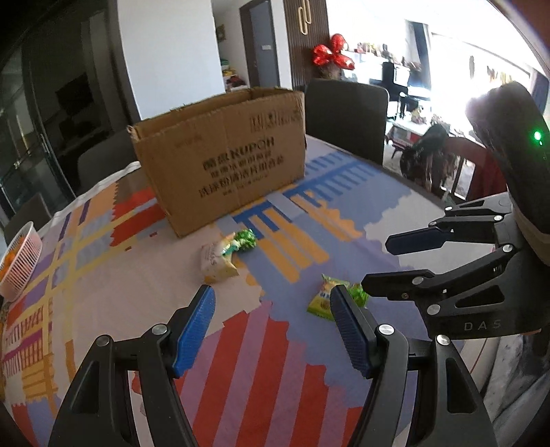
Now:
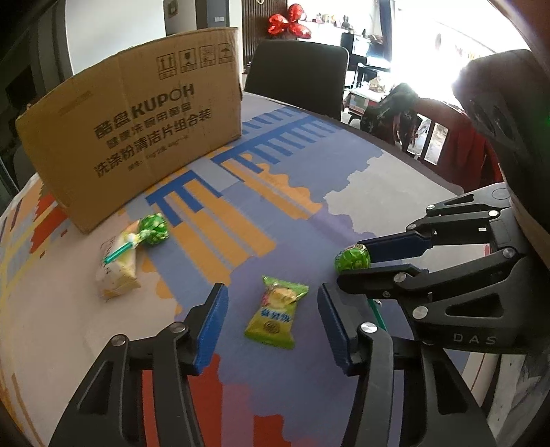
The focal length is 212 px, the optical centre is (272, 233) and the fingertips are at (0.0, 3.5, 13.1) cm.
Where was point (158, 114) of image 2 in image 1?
[248, 157]
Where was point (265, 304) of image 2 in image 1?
[323, 289]
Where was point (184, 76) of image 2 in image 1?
[267, 131]
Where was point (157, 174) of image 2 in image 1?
[242, 201]
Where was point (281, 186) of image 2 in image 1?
[334, 218]
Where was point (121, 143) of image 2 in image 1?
[221, 175]
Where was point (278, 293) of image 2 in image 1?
[331, 284]
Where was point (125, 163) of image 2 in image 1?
[221, 190]
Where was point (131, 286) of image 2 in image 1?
[229, 275]
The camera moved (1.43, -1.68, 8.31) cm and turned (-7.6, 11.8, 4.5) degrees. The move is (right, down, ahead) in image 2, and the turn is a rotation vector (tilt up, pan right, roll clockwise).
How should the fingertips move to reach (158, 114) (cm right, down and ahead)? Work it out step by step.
In image 1: (248, 157)
Lens distortion: too large to triangulate
Depth ≈ 15.1 cm
Right of the camera ≈ -10.5 cm
Down from the camera ≈ -11.0 cm
Offset = (right, down, depth) − fingertips = (-10.5, -11.0, 15.1) − (0.0, 3.5, 13.1) = (-10.5, -14.5, 2.0) cm
Between the fingers? no
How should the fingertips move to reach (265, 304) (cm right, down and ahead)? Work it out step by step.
In image 1: (323, 289)
Lens distortion: small
Corrected for the turn = (323, 289) rotated by (7.6, -11.8, -4.5) degrees = (281, 256)
Shift in y = 256 − 304 = -48 px
Pixels from centre = 256 − 233 = 23 px
Depth = (focal length × move down − pixels from centre × move ahead) ÷ shift = (212 × (-1.68) − 23 × 8.31) ÷ (-48) = (-356.16 − 191.13) ÷ (-48) = -547.29 ÷ (-48) = 11.4 cm
Right of the camera ≈ -0.4 cm
Down from the camera ≈ 4.0 cm
Offset = (right, down, depth) − fingertips = (-0.4, 4.0, 11.4) − (0.0, 3.5, 13.1) = (-0.4, 0.5, -1.7) cm
Between the fingers? yes
